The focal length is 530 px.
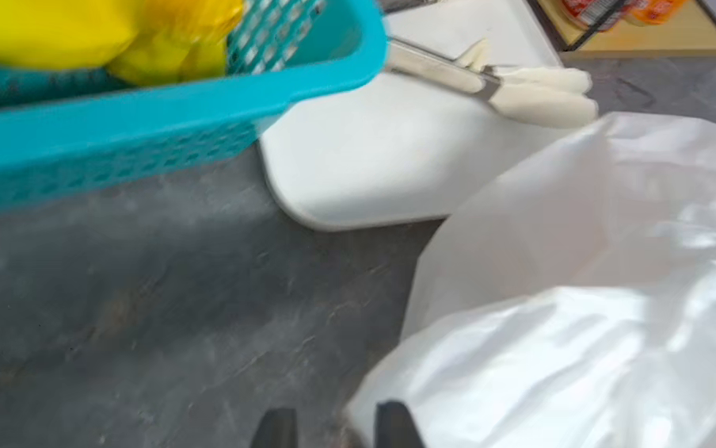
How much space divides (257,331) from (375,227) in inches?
3.50

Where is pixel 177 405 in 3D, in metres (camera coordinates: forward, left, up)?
(0.234, 0.077, -0.069)

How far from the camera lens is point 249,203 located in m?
0.284

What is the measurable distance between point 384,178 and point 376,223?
0.105ft

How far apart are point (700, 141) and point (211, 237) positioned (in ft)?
0.783

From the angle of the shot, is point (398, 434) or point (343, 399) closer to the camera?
point (398, 434)

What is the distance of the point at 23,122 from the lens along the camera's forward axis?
146 mm

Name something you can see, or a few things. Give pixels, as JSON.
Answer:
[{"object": "plastic bag", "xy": [708, 408]}]

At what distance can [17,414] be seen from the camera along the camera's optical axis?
0.684 feet

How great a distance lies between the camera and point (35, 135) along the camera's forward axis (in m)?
0.147

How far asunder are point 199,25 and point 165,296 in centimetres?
11.6

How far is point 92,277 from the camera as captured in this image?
23.8cm

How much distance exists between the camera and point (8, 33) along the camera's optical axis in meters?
0.160

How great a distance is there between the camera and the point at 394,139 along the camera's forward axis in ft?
1.106

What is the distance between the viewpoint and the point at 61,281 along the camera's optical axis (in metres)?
0.232

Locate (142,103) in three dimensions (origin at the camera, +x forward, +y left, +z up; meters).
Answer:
(0.165, 0.070, 0.037)

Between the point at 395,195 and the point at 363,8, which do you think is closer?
the point at 363,8

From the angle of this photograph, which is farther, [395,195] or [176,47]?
[395,195]
